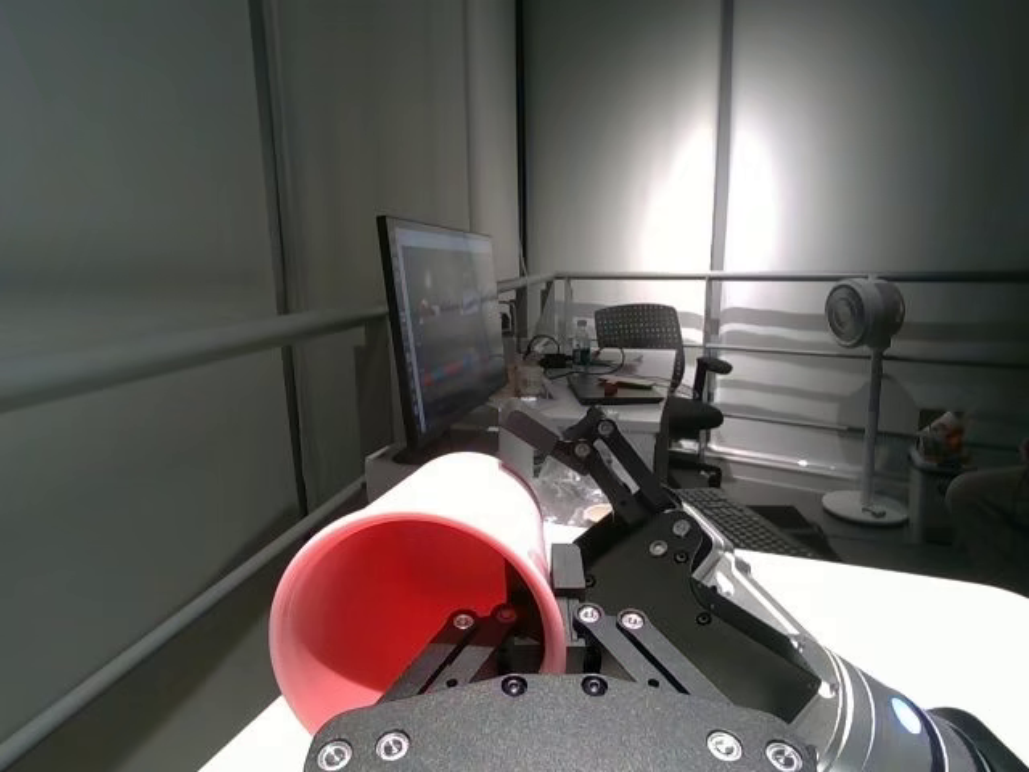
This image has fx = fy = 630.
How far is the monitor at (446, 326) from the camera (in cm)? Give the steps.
Real size ≈ 36.9 cm
Edges: (433, 225), (458, 418)
Size in the image = √((458 − 433)² + (418 − 225)²) = 195 px
Depth = focal length × real size ÷ size in the image = 630 × 36.9 ÷ 195 = 119.2 cm
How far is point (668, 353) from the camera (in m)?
2.87
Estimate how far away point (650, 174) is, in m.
2.98
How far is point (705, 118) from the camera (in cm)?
283.6
